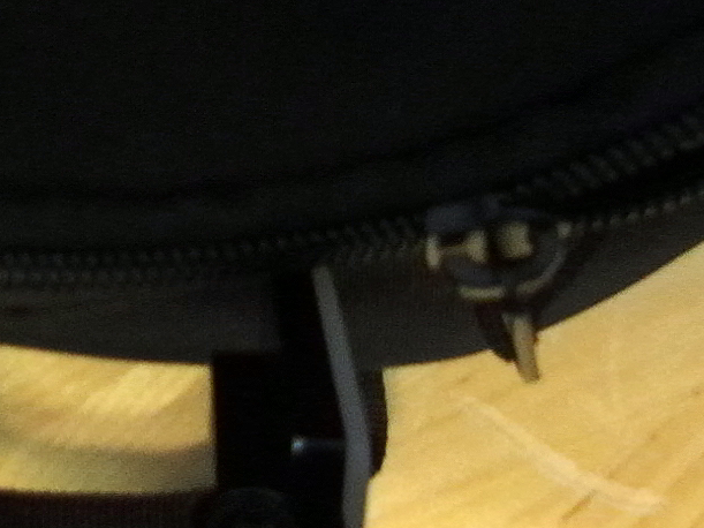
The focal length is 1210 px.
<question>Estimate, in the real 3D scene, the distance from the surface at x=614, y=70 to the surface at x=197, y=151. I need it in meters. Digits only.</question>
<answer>0.044</answer>
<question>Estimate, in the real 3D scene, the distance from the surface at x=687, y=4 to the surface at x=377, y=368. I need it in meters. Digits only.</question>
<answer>0.093</answer>
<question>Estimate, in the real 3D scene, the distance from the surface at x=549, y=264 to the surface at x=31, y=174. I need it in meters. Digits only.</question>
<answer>0.056</answer>
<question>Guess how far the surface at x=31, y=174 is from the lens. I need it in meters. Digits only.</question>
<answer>0.127</answer>
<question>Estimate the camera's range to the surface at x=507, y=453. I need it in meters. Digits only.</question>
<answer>0.217</answer>
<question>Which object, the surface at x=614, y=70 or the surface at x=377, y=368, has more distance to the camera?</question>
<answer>surface at x=377, y=368</answer>
